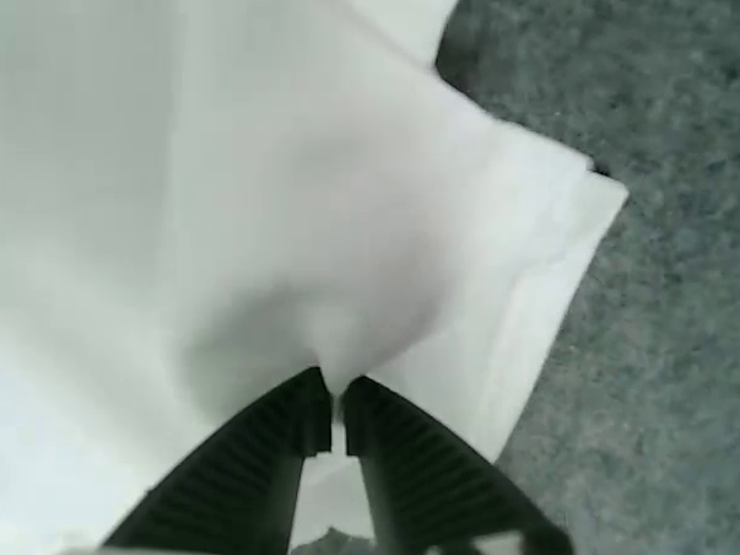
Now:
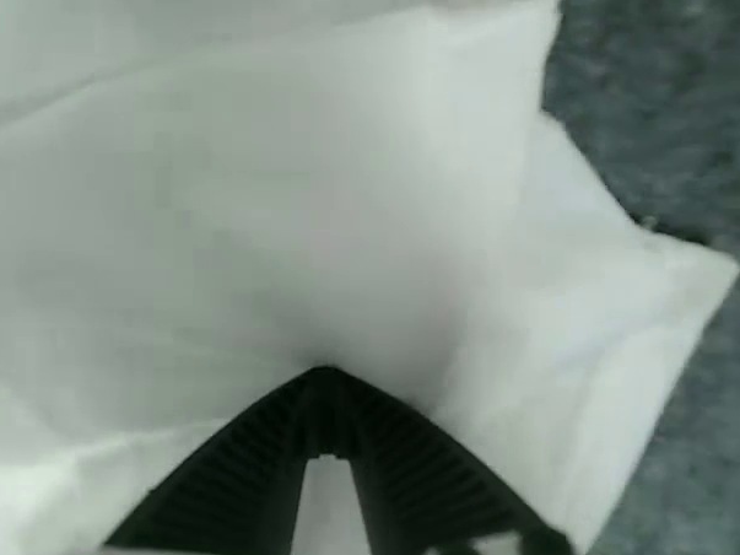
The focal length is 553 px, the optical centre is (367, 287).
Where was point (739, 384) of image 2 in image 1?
[638, 301]
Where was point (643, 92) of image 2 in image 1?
[556, 40]
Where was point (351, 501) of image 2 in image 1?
hidden
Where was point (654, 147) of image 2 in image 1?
[565, 89]
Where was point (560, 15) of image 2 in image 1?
out of view
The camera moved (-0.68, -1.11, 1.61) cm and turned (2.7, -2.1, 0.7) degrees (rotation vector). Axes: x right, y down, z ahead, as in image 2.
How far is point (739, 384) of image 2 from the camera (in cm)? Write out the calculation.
Match in image 1: (638, 301)
Lens distortion: small
Corrected for the turn = (638, 301) rotated by (-2.7, 2.1, -0.7) degrees = (665, 324)
Disparity in x = 665 − 739 = -74 px
Pixels from centre = 665 − 367 = 298 px
Depth = (focal length × move right − pixels from centre × move ahead) ÷ disparity = (553 × (-0.68) − 298 × 1.61) ÷ (-74) = (-376.04 − 479.78) ÷ (-74) = -855.82 ÷ (-74) = 11.6 cm
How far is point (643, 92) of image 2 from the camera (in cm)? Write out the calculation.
Match in image 1: (556, 40)
Lens distortion: small
Corrected for the turn = (556, 40) rotated by (-2.7, 2.1, -0.7) degrees = (572, 65)
Disparity in x = 572 − 643 = -71 px
Pixels from centre = 572 − 367 = 205 px
Depth = (focal length × move right − pixels from centre × move ahead) ÷ disparity = (553 × (-0.68) − 205 × 1.61) ÷ (-71) = (-376.04 − 330.05) ÷ (-71) = -706.09 ÷ (-71) = 9.9 cm
